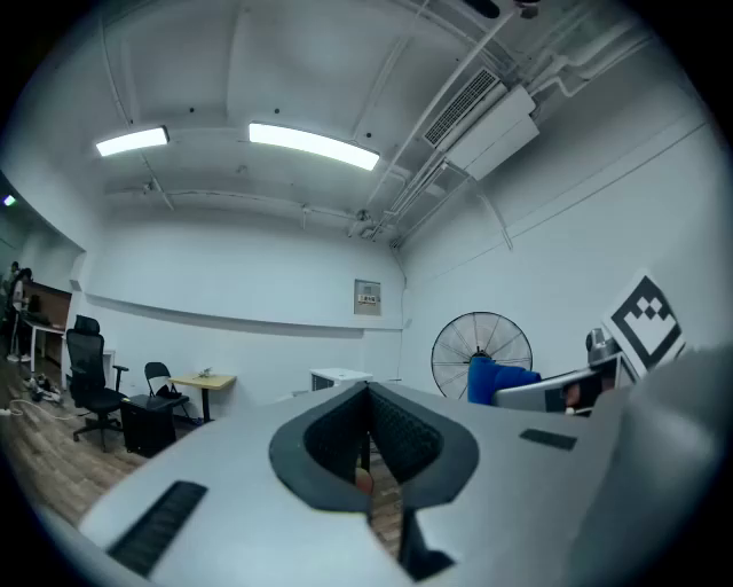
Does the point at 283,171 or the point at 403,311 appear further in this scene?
the point at 403,311

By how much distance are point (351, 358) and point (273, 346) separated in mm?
1094

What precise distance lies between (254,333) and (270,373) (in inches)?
22.25

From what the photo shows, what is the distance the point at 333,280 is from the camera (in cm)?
256.1

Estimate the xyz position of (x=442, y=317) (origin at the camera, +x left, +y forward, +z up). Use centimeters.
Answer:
(-99.7, 213.7, -25.8)

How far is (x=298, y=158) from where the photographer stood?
1.73m

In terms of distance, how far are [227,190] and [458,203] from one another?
3232 mm

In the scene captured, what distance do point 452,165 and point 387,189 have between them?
0.92 metres

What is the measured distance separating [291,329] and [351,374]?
4.800 ft

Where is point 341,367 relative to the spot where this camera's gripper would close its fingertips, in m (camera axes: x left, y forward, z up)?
(0.352, 2.252, -0.952)

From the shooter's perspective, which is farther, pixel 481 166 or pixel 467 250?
pixel 467 250

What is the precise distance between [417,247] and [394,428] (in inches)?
117.31

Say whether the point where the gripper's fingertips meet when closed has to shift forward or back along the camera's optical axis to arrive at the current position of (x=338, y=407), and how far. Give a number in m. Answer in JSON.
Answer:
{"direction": "back", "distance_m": 0.033}

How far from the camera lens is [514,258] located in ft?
4.42

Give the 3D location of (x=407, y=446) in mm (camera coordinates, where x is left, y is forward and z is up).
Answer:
(-20, 67, -72)

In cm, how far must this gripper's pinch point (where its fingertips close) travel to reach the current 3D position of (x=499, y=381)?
13.5

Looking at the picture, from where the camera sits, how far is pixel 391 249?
3138mm

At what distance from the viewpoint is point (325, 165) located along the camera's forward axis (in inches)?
73.44

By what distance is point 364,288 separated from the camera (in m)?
2.73

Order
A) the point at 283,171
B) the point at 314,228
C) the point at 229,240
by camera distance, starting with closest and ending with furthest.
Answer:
the point at 283,171
the point at 229,240
the point at 314,228

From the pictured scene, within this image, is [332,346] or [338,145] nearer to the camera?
[338,145]

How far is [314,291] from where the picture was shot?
2.41m

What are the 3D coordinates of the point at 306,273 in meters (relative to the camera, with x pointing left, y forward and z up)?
(0.863, 2.419, 0.344)

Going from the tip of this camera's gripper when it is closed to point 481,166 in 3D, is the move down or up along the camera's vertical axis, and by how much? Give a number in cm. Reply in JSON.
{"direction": "up", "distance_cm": 142.6}

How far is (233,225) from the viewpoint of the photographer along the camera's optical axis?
210.6 centimetres

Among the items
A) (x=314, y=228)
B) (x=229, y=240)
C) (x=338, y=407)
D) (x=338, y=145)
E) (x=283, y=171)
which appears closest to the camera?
(x=338, y=407)

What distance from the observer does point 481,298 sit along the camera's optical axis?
5.442 feet
